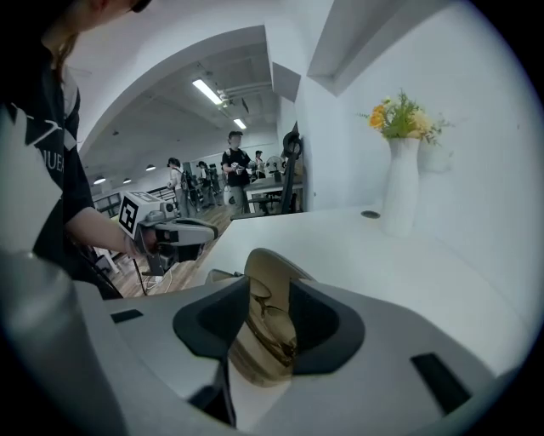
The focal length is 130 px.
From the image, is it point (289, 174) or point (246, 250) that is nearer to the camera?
point (246, 250)

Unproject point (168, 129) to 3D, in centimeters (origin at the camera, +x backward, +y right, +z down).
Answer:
(-316.2, -346.2, -287.7)

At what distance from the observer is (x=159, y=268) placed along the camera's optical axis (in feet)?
0.615

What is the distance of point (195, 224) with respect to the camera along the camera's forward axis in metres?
0.233

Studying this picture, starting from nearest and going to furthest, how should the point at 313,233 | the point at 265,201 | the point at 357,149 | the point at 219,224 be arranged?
the point at 313,233
the point at 357,149
the point at 265,201
the point at 219,224

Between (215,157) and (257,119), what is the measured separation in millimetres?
2246

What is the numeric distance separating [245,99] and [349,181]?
393.8cm

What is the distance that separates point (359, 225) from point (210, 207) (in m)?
4.346

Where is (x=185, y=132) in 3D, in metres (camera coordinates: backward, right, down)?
(-3.649, -3.084, -2.980)

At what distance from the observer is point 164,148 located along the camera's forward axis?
11.011ft

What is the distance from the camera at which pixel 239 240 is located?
1.207 ft

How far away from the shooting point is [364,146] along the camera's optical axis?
0.465 metres

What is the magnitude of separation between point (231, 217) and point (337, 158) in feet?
2.518

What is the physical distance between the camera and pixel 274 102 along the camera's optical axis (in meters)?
3.200

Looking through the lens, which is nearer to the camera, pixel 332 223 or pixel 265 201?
pixel 332 223

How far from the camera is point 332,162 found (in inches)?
27.20

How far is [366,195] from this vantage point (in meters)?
0.517

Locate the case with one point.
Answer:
(258, 357)
